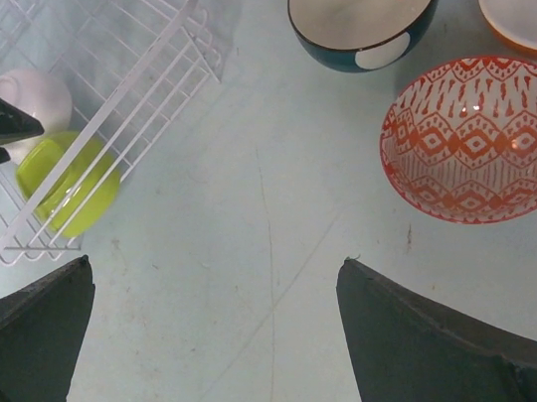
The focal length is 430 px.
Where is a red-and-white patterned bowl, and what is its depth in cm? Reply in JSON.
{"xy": [482, 142], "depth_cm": 31.2}
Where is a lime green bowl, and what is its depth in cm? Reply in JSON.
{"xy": [43, 157], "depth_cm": 41.7}
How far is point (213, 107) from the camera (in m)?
0.435
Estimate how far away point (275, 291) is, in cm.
36.7
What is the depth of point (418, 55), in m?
0.360
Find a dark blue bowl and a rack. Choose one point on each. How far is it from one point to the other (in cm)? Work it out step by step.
Dark blue bowl: at (342, 35), depth ≈ 37.7 cm
Rack: at (116, 36), depth ≈ 51.4 cm
Offset in the image plane ≈ 23.9 cm
Depth offset = 51.4 - 37.7 = 13.7 cm
Total distance = √(offset in the image plane² + depth offset²) = √(23.9² + 13.7²) = 27.5 cm
